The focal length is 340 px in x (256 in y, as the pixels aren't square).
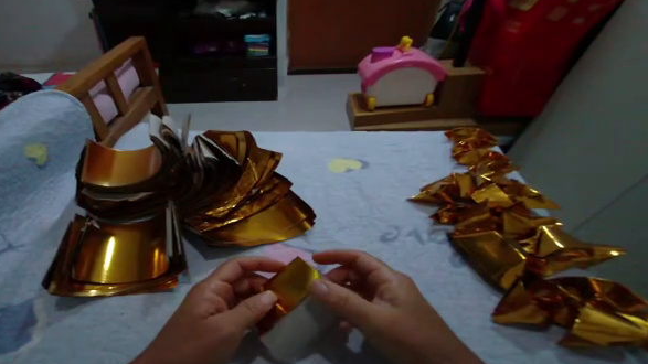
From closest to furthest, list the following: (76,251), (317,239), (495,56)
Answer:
1. (76,251)
2. (317,239)
3. (495,56)

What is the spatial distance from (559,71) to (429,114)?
0.326 m

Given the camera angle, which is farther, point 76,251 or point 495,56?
point 495,56

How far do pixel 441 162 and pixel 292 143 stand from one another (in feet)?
0.775

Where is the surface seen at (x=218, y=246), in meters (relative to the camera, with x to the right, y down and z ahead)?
(-0.124, 0.100, 0.381)

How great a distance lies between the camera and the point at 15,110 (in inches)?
18.53

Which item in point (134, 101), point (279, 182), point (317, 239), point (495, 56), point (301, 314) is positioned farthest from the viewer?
point (495, 56)

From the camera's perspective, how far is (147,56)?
96.8cm

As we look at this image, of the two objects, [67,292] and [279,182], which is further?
[279,182]

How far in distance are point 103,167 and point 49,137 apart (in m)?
0.223

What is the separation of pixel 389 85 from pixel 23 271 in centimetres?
105.8

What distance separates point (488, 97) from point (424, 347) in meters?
1.142

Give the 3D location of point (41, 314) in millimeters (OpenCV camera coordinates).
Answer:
(-277, 174, 282)

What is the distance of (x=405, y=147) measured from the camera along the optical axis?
601 mm

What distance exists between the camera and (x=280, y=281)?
29.2cm

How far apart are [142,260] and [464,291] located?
325mm

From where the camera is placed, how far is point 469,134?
0.622 meters

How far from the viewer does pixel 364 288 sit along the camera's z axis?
0.297 m

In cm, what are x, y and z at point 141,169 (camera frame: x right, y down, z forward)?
(-22.3, -2.1, 38.6)

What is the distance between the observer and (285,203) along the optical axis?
1.430 feet

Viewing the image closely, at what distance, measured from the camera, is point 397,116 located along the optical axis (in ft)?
3.973

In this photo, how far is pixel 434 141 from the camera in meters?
0.622

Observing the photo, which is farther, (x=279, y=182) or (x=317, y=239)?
(x=279, y=182)
